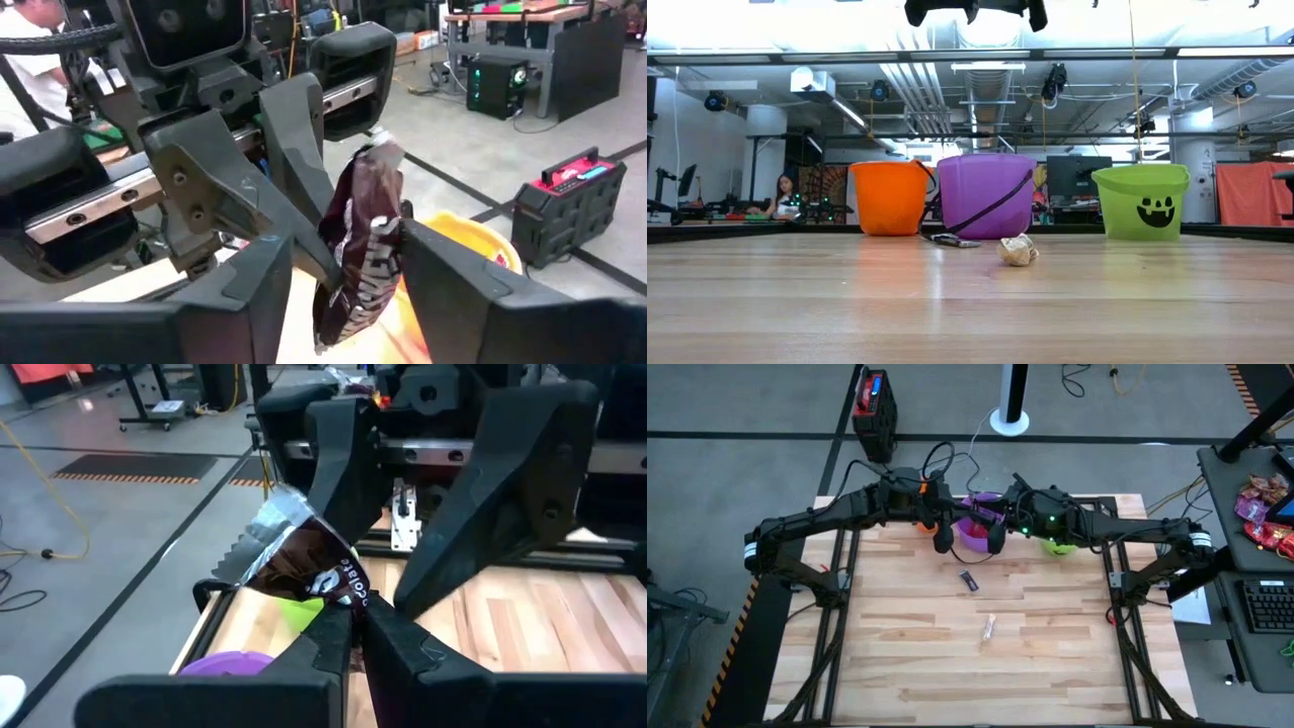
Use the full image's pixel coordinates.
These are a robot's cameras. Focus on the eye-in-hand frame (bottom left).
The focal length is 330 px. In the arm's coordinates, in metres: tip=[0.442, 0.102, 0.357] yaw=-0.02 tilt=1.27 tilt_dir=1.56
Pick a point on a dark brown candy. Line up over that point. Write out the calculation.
Dark brown candy: at (303, 561)
Where the gripper would land: (357, 606)
Offset right in the image ≈ -0.015 m
Offset up in the image ≈ -0.008 m (measured in the arm's xy plane; from this camera angle, the point appears above the landing spot)
Image right, in the arm's axes = (cos(yaw), sin(yaw)) = (cos(-0.02), sin(-0.02)) = (1.000, -0.020)
Image up, in the arm's axes = (-sin(yaw), cos(yaw)) = (0.020, 1.000)
Move = offset right × image right + offset up × image up = -0.015 × (1.000, -0.020) + (-0.008) × (0.020, 1.000) = (-0.015, -0.008) m
New position = tip + move = (0.442, 0.102) + (-0.015, -0.008) = (0.427, 0.094) m
Length of the move = √((-0.015)² + (-0.008)²) = 0.017 m
Lined up before the move (within 0.02 m)? 0.017 < 0.02, so yes
